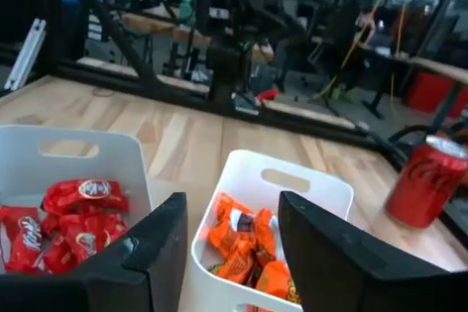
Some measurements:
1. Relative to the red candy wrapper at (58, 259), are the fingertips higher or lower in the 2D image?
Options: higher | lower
higher
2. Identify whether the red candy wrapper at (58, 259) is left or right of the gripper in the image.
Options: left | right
left
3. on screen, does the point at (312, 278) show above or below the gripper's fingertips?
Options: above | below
below
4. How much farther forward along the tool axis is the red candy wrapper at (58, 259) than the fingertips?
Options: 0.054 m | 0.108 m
0.108 m
